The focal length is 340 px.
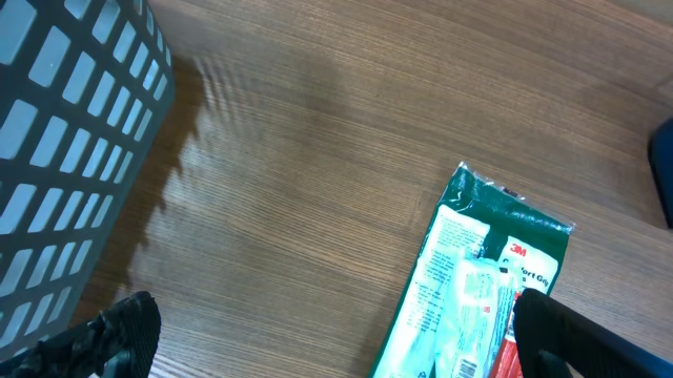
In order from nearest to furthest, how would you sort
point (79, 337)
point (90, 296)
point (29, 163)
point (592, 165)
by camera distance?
point (79, 337) < point (29, 163) < point (90, 296) < point (592, 165)

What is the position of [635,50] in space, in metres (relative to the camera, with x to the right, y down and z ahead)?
(0.333, -0.155, 0.377)

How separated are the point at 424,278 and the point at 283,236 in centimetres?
13.4

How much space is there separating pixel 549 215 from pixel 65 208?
40.4 centimetres

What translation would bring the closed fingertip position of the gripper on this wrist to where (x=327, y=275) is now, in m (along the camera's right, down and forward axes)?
(-0.008, 0.046, 0.220)

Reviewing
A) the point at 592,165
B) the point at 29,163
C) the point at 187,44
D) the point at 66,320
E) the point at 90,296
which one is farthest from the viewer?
the point at 592,165

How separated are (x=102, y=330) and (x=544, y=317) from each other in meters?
0.10

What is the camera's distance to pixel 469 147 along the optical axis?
34.4 cm

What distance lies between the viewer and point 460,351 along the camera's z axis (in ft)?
0.93

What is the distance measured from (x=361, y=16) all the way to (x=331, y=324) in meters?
0.31

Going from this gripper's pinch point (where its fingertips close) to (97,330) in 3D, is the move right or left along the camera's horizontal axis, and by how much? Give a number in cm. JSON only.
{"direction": "left", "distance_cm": 4.9}

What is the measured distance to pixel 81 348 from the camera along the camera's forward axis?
0.215 ft

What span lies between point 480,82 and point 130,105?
320 millimetres

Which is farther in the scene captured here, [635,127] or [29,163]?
[635,127]

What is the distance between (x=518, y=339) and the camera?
3.55 inches

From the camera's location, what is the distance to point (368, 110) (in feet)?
1.11

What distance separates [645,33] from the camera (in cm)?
38.0

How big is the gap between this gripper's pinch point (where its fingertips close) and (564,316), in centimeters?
5.6

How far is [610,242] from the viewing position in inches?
13.62

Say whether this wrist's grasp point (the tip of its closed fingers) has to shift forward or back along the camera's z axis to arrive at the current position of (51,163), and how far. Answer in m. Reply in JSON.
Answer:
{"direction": "forward", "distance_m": 0.081}

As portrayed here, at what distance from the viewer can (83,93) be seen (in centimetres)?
18.1

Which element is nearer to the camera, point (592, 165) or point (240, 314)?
point (240, 314)

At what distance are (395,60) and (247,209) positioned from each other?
210 mm

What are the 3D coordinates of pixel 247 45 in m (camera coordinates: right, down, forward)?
(-0.088, -0.142, 0.335)

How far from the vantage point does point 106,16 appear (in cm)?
17.9

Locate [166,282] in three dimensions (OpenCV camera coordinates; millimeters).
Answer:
(-151, 83, 300)
